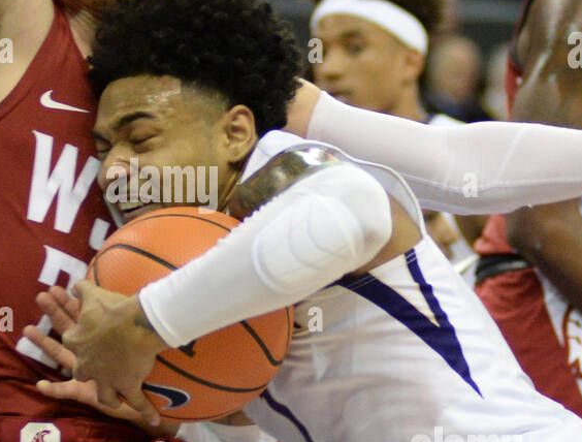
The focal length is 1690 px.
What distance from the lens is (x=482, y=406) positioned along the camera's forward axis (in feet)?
11.3

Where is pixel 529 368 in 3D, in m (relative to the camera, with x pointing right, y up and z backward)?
(0.64, -0.40, -4.61)

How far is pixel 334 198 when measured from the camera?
127 inches

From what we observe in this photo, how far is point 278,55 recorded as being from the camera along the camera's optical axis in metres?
3.73

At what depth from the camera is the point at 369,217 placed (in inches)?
127

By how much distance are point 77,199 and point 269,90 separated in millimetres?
484

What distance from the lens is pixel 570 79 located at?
4493 mm

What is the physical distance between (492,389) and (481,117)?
25.4 feet

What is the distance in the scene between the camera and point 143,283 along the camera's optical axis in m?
3.33

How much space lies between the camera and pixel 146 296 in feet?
10.5

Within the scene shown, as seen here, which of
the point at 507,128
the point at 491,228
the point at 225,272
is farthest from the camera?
the point at 491,228

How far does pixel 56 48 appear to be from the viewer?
3.71 metres

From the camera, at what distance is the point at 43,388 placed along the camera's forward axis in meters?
3.48

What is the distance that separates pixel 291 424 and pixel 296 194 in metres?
0.61

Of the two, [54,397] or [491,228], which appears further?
[491,228]

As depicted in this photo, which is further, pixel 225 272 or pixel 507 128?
pixel 507 128

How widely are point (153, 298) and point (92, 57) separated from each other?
26.8 inches

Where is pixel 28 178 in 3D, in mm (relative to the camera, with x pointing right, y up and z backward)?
(-562, 92, -3592)

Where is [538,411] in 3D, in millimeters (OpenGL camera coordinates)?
(507, -392, -3520)

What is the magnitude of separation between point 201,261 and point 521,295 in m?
1.72

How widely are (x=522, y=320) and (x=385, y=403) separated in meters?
1.28

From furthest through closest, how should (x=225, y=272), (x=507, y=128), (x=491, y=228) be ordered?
(x=491, y=228), (x=507, y=128), (x=225, y=272)

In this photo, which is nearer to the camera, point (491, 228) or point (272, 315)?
point (272, 315)
